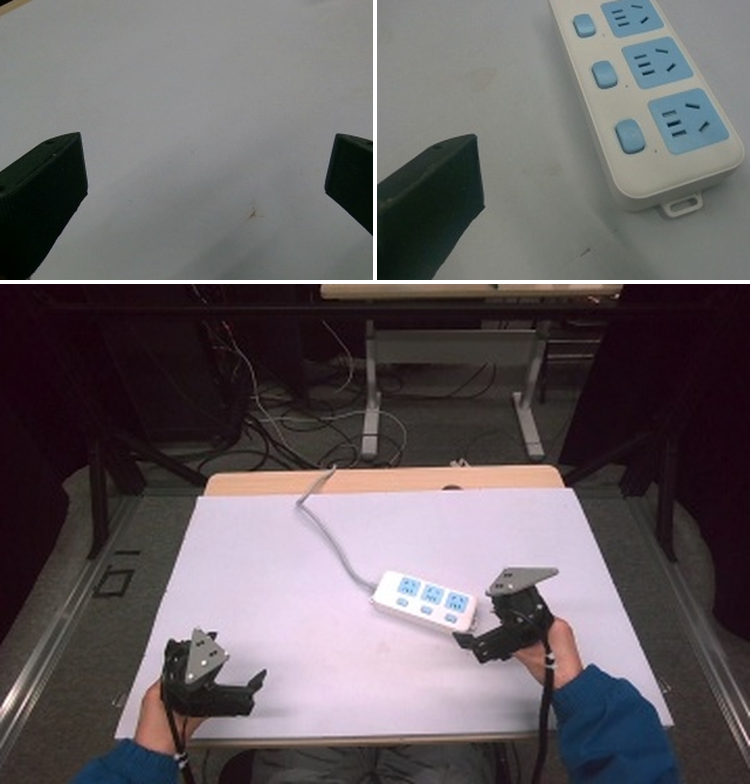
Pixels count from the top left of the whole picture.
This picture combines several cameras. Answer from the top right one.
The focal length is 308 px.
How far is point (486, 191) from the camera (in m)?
0.173
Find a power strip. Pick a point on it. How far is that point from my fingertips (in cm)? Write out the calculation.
Where the fingertips would meet: pixel (626, 143), depth ~ 11.2 cm
Power strip: pixel (646, 84), depth ~ 17.4 cm
Ahead = object depth - fingertip depth = 17.4 - 11.2 = 6.2 cm
Right of the fingertips ~ 1.6 cm
Down from the fingertips ~ -3.0 cm
Straight-line distance = sqrt(ahead**2 + right**2 + down**2) = sqrt(6.2**2 + 1.6**2 + (-3.0)**2) = 7.1 cm
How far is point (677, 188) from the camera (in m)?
0.147
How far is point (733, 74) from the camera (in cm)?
21.4
